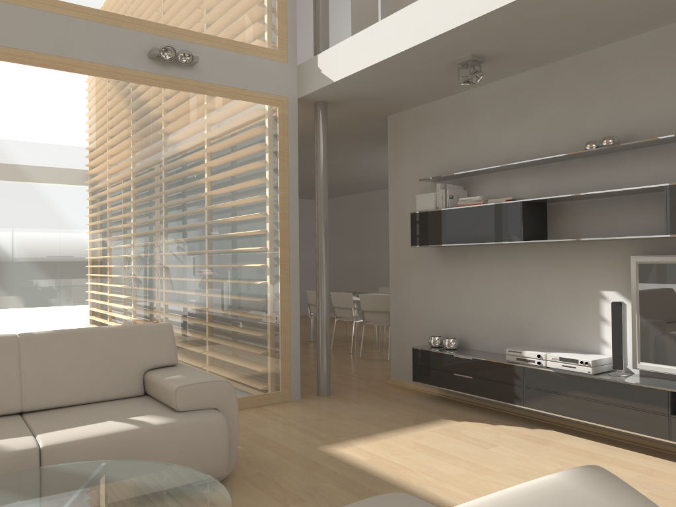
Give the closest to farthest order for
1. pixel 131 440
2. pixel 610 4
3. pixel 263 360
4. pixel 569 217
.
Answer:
pixel 131 440, pixel 610 4, pixel 569 217, pixel 263 360

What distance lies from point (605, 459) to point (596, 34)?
271 cm

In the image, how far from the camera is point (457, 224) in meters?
4.77

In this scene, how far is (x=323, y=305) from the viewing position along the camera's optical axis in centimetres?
533

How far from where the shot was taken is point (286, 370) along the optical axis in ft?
16.9

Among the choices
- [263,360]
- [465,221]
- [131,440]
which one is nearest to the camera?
[131,440]

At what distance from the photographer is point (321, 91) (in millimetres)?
5062

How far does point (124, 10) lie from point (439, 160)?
2.88m

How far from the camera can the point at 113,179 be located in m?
4.34

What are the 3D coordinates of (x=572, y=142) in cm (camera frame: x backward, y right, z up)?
(-425, 170, 81)

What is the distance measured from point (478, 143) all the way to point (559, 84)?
0.84 metres

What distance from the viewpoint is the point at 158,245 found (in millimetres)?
4526

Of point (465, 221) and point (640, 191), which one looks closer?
point (640, 191)

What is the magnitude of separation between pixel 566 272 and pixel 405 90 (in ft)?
6.70

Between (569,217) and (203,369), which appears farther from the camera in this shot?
(203,369)

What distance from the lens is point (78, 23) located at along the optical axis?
4222mm

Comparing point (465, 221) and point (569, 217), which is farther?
point (465, 221)

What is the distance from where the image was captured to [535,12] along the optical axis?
138 inches

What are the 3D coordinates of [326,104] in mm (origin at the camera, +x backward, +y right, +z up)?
(-5393, -106, 1371)

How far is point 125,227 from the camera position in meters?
4.38

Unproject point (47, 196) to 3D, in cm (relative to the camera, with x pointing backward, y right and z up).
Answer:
(-408, -203, 40)

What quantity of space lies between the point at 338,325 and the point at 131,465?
8864 millimetres

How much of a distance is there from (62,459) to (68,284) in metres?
1.77
